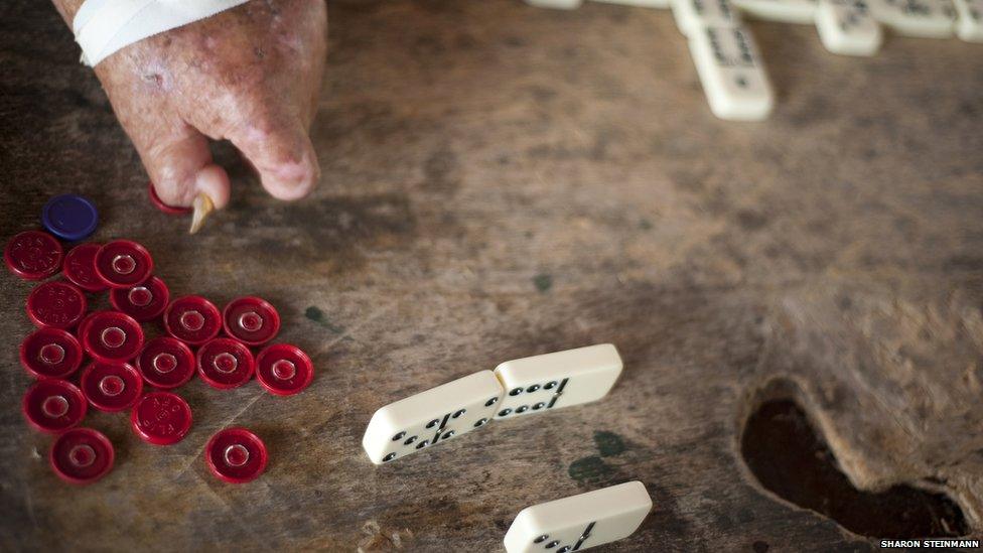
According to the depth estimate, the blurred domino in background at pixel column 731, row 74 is 62 cm from the camera.
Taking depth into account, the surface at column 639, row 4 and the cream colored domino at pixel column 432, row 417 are 27 cm apart.
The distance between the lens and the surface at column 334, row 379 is 50 cm.
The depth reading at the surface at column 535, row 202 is 57 cm.
